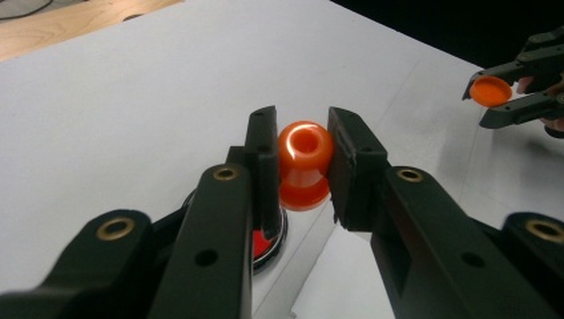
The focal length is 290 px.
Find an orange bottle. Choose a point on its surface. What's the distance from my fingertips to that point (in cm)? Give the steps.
Where the fingertips would meet: pixel (294, 147), depth ~ 10.8 cm
Orange bottle: pixel (303, 140), depth ~ 10.1 cm
Forward = object depth - fingertip depth = 10.1 - 10.8 = -0.7 cm
Right of the fingertips ~ 0.3 cm
Down from the fingertips ~ -0.2 cm
Distance = sqrt(forward**2 + right**2 + down**2) = sqrt((-0.7)**2 + 0.3**2 + (-0.2)**2) = 0.8 cm
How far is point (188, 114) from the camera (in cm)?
24.8
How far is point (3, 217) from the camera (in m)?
0.168
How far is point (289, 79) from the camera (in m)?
0.309
